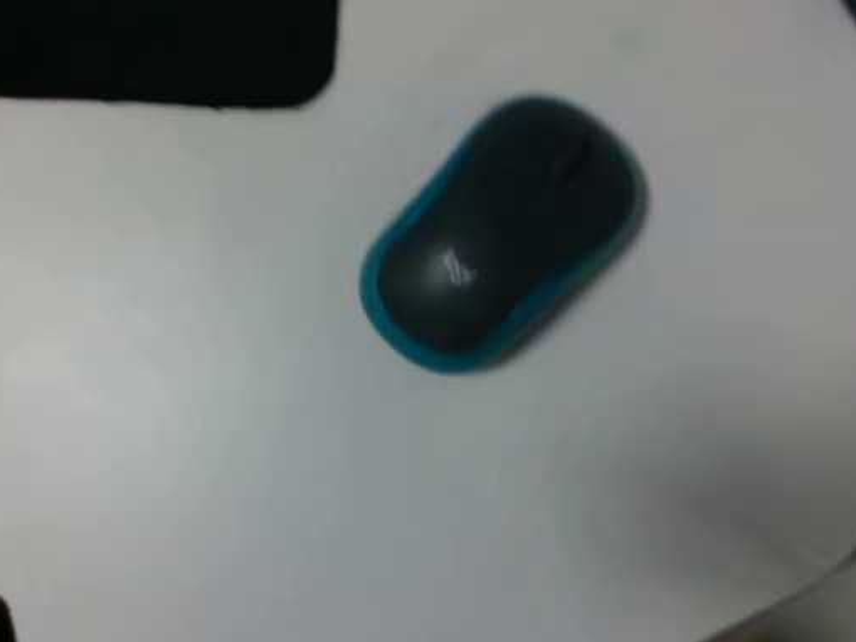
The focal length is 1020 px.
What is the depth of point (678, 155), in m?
0.34
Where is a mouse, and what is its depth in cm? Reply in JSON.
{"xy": [533, 202], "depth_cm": 30.7}
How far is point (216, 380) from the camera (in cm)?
35.0
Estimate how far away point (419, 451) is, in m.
0.35
